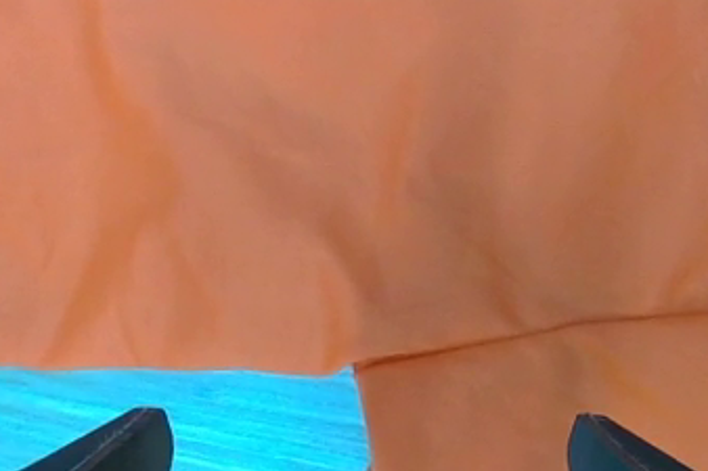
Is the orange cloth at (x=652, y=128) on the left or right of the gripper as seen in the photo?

right

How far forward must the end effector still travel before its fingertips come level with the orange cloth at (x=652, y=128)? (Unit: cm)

10.8 centimeters

